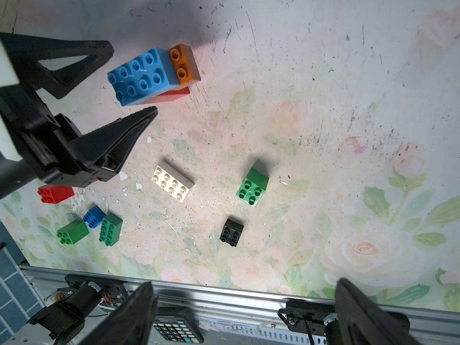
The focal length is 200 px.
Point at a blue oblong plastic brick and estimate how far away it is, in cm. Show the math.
Position in the image: (145, 78)
Edges: (114, 91), (172, 64)
Size in the image = √((172 − 114)² + (91 − 64)²) = 64 px
Physical size ≈ 6.7 cm
Depth = focal length × physical size ÷ size in the image = 200 × 6.7 ÷ 64 = 20.9 cm
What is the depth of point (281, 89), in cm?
25.3
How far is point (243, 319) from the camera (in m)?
0.432
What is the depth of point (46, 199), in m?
0.396
